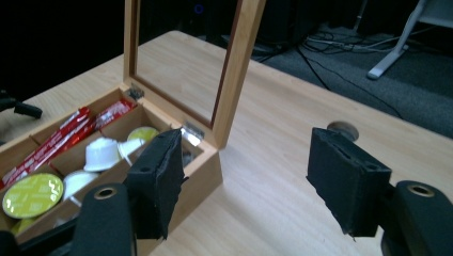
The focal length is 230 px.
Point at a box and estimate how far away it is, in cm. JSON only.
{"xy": [160, 112], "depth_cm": 33.0}
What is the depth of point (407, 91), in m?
1.37
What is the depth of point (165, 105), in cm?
32.8
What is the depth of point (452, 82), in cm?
139.6
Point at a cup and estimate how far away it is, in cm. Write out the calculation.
Pixel: (103, 157)
Edge pixels: (86, 154), (119, 154)
Apparent span = 119 - 86 = 33 px
Actual span ≈ 4.0 cm
Distance from the camera = focal length × actual span / apparent span = 230 × 4.0 / 33 = 27.9 cm
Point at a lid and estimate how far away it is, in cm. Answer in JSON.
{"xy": [187, 74], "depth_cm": 32.4}
